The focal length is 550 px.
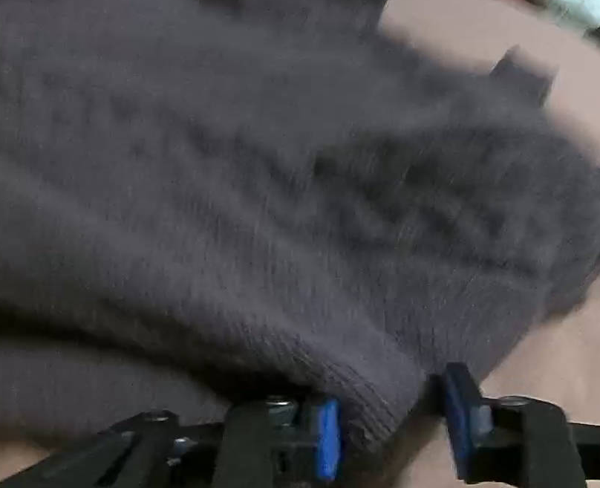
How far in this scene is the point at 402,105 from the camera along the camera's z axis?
0.284m

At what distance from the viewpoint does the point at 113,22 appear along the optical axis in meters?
0.286

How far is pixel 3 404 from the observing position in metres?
0.109

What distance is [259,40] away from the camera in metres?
0.307

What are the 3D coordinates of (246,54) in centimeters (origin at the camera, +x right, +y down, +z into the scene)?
(-3.2, -10.2, 28.9)

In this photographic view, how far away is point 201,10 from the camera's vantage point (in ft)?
1.083

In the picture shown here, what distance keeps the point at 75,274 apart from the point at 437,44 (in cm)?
36.0

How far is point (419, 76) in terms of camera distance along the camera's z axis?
311 mm

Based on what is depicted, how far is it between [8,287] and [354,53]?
259mm

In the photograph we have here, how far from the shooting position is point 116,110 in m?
0.198

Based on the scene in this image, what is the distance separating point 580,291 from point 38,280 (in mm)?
190

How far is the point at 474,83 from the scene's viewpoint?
31.2 cm

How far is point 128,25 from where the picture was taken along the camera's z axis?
0.287 metres

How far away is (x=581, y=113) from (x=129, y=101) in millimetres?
343

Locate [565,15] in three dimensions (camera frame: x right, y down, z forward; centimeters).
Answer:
(49.1, -44.8, 90.9)

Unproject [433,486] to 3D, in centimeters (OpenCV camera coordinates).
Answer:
(3.3, 6.3, 13.1)

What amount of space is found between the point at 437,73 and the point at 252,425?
27.5 cm
